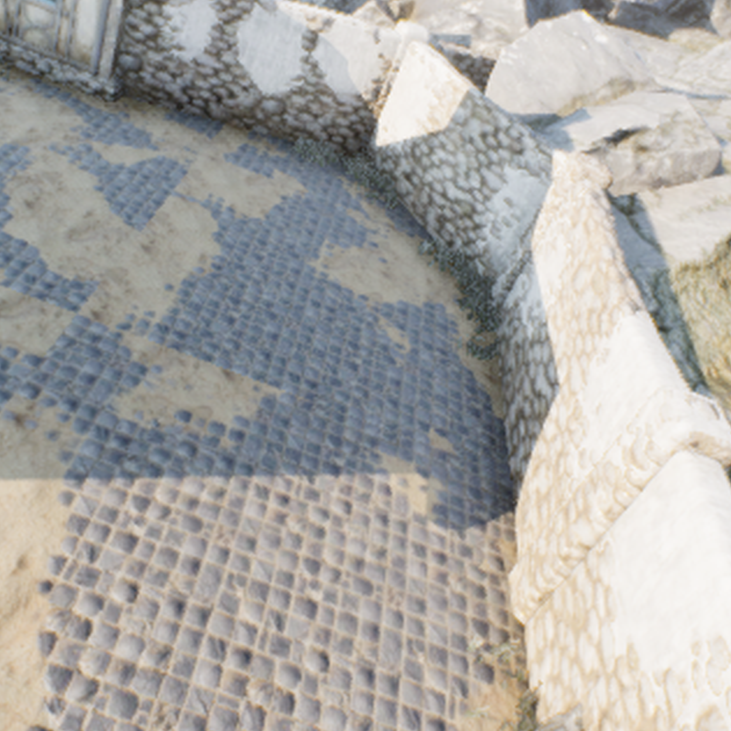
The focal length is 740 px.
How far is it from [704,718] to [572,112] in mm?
13019

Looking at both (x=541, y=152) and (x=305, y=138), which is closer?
(x=541, y=152)

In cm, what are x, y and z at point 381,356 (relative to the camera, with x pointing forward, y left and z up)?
(1185, -21, 21)

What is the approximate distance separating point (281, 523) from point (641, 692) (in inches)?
154

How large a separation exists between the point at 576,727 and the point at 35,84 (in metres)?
14.5

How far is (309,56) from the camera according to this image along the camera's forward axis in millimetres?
15628

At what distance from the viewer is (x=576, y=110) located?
1549cm

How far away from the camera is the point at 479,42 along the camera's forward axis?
18.7m

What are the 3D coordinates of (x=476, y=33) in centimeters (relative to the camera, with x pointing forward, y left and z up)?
(1905, -288, 881)

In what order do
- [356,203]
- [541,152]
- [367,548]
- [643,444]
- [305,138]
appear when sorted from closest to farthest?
[643,444] < [367,548] < [541,152] < [356,203] < [305,138]

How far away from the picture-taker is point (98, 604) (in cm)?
715

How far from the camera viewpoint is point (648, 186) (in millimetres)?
14305

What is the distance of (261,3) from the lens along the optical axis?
14700 mm

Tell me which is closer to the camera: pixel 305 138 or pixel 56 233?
pixel 56 233

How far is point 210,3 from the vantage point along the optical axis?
1450cm

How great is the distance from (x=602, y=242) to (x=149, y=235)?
23.1 ft

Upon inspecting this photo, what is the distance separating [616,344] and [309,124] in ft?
33.4

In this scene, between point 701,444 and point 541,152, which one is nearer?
point 701,444

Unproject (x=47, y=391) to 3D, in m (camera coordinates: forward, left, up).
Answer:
(8.75, 3.87, -0.28)

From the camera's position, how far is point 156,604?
24.2 ft

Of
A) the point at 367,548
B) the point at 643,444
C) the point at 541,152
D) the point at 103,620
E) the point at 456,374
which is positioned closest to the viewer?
the point at 103,620

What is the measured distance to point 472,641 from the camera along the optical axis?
8436 millimetres

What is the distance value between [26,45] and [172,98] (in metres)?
3.21
